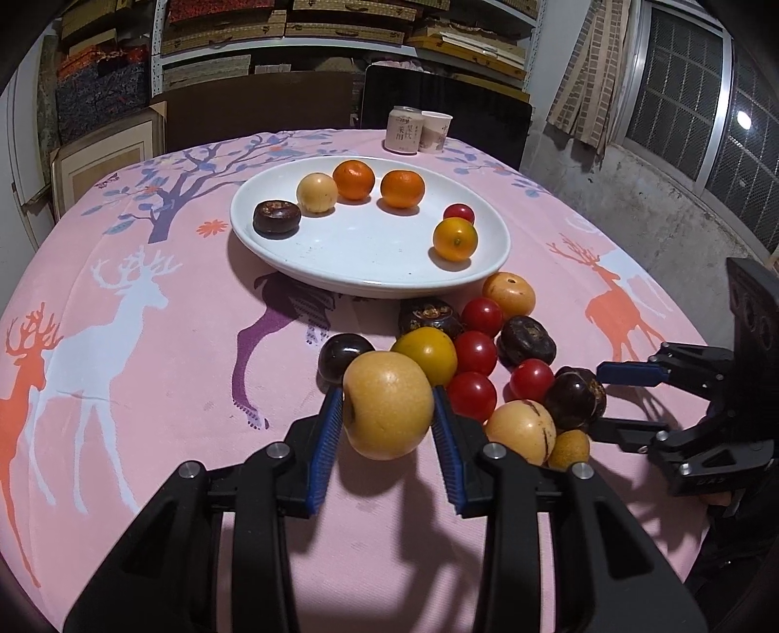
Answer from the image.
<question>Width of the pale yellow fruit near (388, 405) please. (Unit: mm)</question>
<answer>34 mm.</answer>
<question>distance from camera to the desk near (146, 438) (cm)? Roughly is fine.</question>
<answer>11 cm.</answer>
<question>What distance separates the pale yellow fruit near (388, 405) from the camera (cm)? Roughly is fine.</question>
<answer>10 cm.</answer>
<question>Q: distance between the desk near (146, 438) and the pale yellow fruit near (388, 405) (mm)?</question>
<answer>135 mm.</answer>
